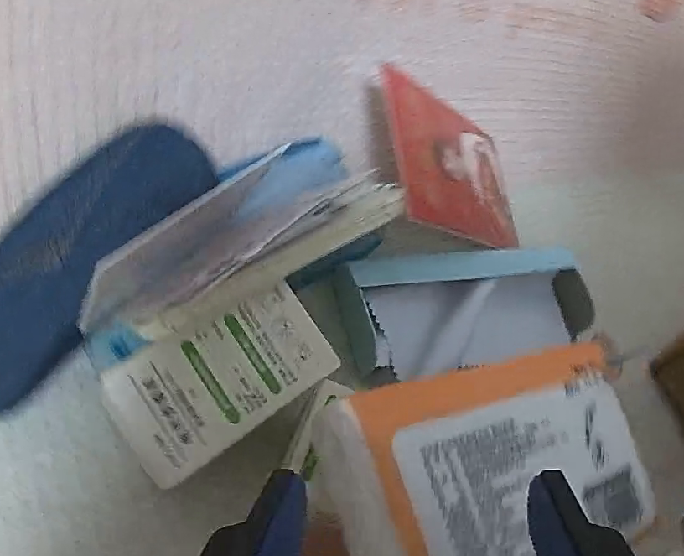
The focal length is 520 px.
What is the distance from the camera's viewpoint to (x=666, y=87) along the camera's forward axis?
0.395 meters

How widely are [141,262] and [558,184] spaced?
0.326m

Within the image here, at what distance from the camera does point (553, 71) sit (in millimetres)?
343

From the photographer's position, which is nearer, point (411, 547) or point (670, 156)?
point (411, 547)

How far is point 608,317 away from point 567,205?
0.098 metres

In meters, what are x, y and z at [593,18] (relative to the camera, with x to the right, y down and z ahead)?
(0.182, -0.209, 0.328)

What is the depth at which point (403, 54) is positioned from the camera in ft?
0.947

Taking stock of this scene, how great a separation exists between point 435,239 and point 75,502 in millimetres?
230

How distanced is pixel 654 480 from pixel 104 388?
0.300 m

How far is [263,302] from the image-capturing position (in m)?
0.203

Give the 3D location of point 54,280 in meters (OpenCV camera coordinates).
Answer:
(-0.119, -0.003, 0.189)

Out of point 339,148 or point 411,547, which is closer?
point 411,547

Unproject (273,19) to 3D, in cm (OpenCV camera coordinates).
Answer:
(-3.8, -13.1, 23.7)

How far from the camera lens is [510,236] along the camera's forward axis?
1.048 ft

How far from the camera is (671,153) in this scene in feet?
1.435

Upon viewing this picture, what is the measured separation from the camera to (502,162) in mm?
358

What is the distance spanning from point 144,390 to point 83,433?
5.9cm

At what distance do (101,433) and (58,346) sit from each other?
0.141ft

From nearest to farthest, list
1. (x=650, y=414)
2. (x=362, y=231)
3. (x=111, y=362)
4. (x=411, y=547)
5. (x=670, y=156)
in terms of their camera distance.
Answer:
(x=411, y=547), (x=111, y=362), (x=362, y=231), (x=650, y=414), (x=670, y=156)

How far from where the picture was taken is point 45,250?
0.191m

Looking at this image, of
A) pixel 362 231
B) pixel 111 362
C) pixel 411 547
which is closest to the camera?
pixel 411 547

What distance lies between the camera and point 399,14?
0.892ft

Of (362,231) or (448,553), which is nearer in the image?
(448,553)
